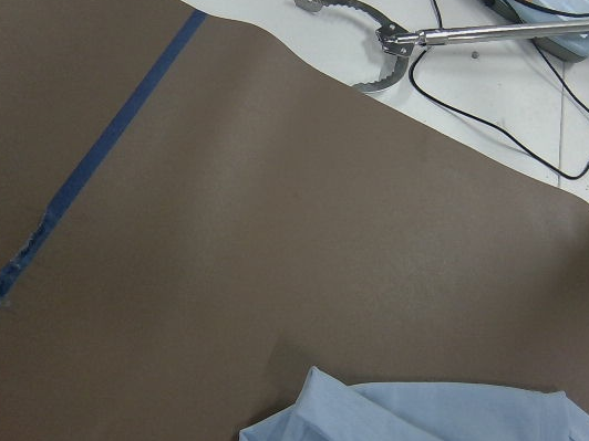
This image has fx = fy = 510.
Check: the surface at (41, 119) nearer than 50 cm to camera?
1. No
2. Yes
2. Yes

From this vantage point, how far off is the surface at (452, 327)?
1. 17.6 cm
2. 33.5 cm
2. 33.5 cm

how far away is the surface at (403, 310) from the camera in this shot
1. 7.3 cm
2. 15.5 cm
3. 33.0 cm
3. 33.0 cm

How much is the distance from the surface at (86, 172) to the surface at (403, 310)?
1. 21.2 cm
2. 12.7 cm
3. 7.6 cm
1. 21.2 cm

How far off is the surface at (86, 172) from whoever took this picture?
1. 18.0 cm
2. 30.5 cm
2. 30.5 cm

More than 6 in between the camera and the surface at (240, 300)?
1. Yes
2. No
1. Yes

